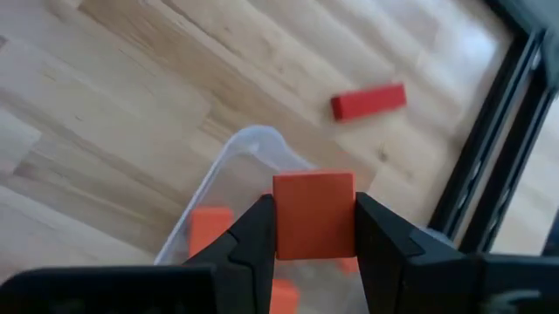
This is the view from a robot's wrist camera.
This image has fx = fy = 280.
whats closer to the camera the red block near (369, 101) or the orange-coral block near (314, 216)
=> The orange-coral block
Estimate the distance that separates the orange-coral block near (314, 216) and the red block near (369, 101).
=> 20.4 cm
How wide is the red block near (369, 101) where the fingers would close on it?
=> 2.5 cm
